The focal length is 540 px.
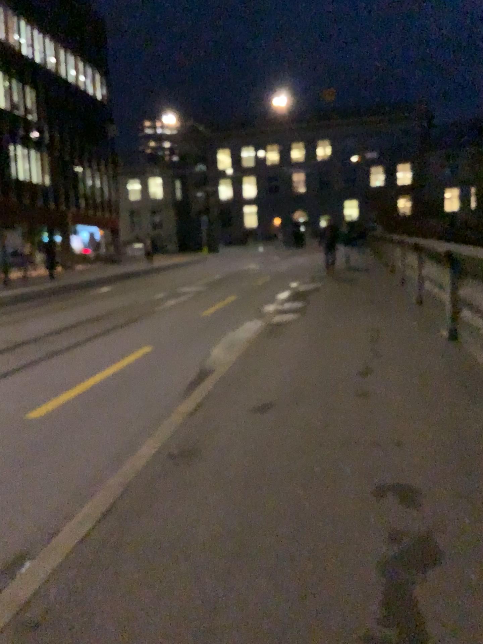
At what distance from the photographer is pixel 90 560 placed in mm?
2504

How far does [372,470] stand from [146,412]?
7.40ft

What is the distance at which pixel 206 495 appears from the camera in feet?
9.97

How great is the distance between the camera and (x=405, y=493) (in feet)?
9.43

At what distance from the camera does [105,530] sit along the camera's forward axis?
9.02 ft

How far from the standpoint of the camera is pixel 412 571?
2219 mm

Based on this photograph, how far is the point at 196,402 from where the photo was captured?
4.88 meters

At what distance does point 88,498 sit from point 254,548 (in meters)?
1.26

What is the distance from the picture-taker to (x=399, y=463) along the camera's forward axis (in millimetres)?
3244

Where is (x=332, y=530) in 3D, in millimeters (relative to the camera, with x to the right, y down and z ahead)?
(435, 1025, 2582)

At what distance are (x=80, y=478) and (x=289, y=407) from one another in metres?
1.74

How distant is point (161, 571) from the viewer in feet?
7.78

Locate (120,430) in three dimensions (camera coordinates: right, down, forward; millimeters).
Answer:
(-969, 933, 4402)

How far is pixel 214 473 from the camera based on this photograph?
10.9 ft

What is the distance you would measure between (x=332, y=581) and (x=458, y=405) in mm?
2323

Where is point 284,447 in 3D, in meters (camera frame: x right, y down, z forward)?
(0.29, 0.89, 3.65)

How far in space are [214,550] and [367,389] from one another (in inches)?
103
